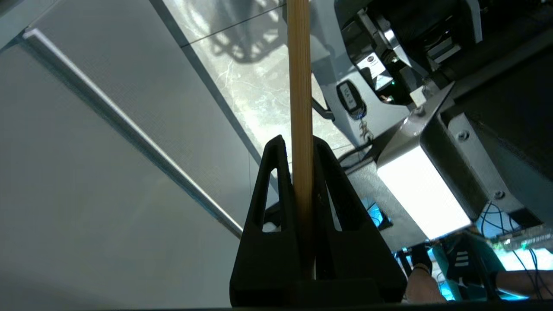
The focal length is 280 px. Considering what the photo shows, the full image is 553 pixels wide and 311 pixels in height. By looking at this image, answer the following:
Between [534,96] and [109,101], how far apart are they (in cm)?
48.5

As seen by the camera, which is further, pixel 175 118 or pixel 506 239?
pixel 175 118

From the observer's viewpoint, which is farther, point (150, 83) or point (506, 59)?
point (150, 83)

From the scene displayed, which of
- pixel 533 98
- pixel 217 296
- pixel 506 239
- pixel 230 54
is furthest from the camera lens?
pixel 230 54

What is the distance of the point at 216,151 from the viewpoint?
72.2 cm

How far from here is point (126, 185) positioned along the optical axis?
38.1 centimetres

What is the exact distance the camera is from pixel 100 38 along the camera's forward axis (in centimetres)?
42.2

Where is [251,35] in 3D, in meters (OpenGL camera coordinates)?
(-0.066, 0.351, -0.786)

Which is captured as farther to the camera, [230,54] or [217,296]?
[230,54]

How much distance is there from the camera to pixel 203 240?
1.722ft

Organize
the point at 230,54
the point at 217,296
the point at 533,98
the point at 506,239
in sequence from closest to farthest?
the point at 533,98
the point at 506,239
the point at 217,296
the point at 230,54

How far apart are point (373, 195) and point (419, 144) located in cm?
8.3

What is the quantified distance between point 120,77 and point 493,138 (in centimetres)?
48.7

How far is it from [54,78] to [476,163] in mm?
490

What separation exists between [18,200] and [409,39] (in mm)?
692

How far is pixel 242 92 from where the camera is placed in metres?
0.928

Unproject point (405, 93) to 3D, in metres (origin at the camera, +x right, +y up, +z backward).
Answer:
(0.337, 0.169, -0.715)

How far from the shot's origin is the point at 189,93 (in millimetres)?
667

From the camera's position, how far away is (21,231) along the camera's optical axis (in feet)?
0.821

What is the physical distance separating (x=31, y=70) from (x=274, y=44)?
2.054 feet

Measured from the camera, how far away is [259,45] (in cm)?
81.2

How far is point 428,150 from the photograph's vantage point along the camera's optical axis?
290 mm

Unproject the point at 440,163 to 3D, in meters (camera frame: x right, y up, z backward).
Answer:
(0.177, -0.004, -0.298)
